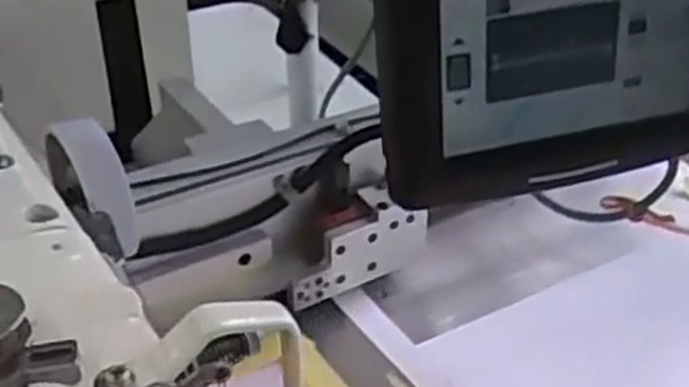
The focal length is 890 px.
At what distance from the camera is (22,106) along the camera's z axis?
2.467ft

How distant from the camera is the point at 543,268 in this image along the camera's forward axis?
68.6 centimetres

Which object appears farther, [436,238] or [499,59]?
[436,238]

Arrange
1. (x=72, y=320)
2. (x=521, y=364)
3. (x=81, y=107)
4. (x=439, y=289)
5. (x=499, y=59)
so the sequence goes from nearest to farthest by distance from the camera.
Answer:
(x=72, y=320) < (x=499, y=59) < (x=521, y=364) < (x=439, y=289) < (x=81, y=107)

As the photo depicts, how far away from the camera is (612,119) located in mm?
482

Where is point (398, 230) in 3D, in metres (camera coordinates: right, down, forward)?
(0.038, 0.027, 0.626)

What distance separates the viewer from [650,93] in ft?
1.583

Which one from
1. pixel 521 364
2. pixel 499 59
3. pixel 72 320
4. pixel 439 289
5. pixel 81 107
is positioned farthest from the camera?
pixel 81 107

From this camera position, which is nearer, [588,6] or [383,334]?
[588,6]

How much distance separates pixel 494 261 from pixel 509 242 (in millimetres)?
23

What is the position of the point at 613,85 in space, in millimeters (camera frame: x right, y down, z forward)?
(144, -57, 472)

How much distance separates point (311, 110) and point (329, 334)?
0.339 m

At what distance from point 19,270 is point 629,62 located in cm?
32.5

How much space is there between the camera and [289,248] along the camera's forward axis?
0.617m

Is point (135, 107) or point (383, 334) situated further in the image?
point (135, 107)

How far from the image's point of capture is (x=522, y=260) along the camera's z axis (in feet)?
2.282

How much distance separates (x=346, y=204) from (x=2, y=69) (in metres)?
0.307

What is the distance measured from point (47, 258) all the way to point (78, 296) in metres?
0.022

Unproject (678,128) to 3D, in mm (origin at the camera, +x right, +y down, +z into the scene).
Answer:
(192, -38, 502)

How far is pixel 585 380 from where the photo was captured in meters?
0.572

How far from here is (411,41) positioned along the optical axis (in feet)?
1.405

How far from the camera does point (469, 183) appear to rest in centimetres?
47.2

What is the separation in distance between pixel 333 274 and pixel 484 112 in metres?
0.207
